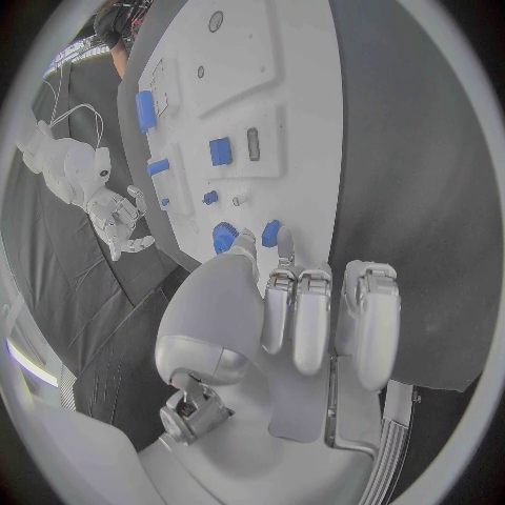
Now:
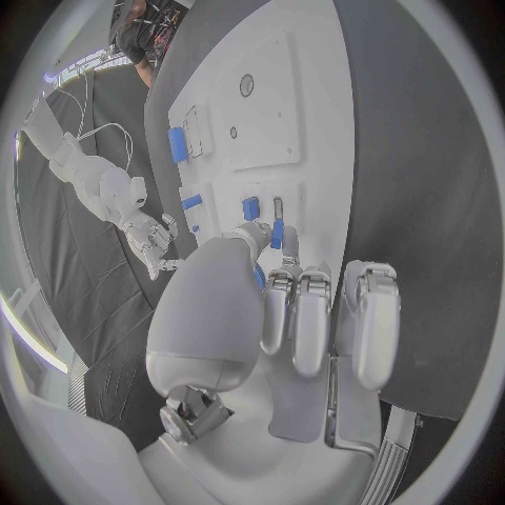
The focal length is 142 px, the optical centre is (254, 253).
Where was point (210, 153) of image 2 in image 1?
[178, 106]
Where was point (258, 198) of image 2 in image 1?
[229, 138]
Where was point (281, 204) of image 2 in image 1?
[256, 136]
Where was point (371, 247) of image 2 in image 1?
[375, 178]
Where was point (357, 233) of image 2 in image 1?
[355, 160]
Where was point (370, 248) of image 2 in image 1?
[373, 180]
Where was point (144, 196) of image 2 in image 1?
[108, 167]
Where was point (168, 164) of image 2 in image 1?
[139, 140]
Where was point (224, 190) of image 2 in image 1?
[192, 145]
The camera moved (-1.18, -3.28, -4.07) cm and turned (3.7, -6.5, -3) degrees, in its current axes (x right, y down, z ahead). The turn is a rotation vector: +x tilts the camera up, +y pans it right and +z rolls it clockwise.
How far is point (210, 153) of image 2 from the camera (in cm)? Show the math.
Same point in image 1: (178, 106)
Lens distortion: too large to triangulate
Depth by eye: about 21.9 cm
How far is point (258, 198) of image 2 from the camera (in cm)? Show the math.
Same point in image 1: (229, 138)
Lens distortion: too large to triangulate
Depth by eye: about 17.8 cm
